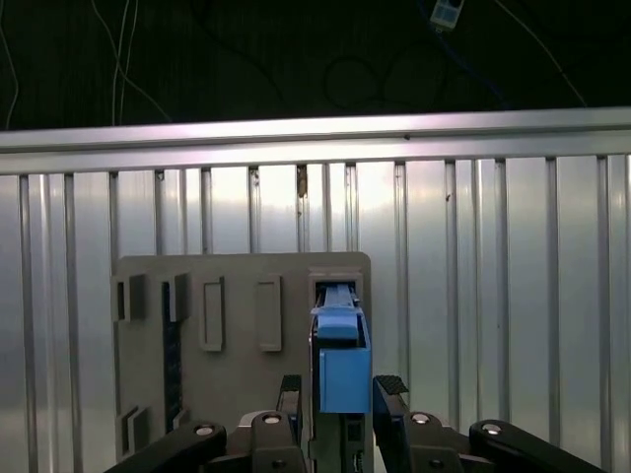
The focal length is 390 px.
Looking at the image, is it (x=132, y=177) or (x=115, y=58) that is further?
(x=115, y=58)

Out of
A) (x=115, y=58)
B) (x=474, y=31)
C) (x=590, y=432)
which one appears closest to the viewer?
(x=590, y=432)

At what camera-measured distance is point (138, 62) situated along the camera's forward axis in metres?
1.182

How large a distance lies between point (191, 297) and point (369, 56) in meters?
1.037

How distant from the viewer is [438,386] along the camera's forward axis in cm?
31.3

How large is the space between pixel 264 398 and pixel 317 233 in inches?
5.49

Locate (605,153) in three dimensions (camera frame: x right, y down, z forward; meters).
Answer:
(0.231, -0.070, 0.305)

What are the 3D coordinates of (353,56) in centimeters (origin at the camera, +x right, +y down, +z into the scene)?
(11.5, -54.1, 113.2)

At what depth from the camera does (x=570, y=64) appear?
1103 mm

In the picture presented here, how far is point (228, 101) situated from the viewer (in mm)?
1161

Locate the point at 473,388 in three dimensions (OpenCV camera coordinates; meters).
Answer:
(0.129, 0.118, 0.313)

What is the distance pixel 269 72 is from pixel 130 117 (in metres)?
0.447

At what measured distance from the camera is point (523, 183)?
1.018 feet

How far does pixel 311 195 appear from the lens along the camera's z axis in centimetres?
31.9

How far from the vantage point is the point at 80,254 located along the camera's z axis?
0.329 metres

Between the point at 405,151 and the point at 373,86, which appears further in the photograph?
the point at 373,86

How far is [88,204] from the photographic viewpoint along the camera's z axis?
12.94 inches

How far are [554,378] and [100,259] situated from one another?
0.387 m

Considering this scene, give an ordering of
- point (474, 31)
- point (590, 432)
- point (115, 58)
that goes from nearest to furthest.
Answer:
point (590, 432), point (474, 31), point (115, 58)

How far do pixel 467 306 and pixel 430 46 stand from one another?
1.036 m

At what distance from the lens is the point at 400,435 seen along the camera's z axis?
0.119 m

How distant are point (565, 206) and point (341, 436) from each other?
0.861 ft
